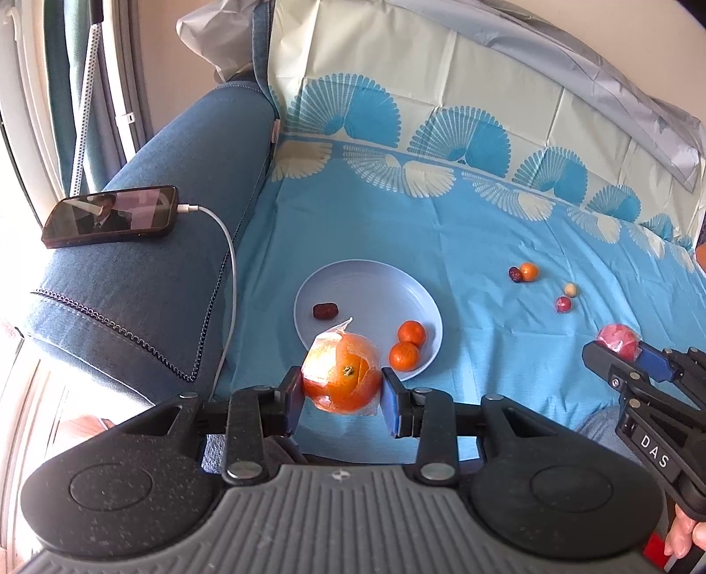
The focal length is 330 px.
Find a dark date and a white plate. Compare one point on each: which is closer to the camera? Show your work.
Dark date: at (324, 311), depth ≈ 42.6 cm
White plate: at (376, 293), depth ≈ 47.4 cm
Comparison: 42.6 < 47.4
Closer to the camera: dark date
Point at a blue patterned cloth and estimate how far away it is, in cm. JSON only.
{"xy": [452, 226], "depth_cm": 61.7}
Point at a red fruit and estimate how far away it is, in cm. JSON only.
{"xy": [562, 305], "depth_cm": 49.8}
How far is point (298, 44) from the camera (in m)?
0.556
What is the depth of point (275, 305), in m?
0.432
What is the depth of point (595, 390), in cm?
40.5
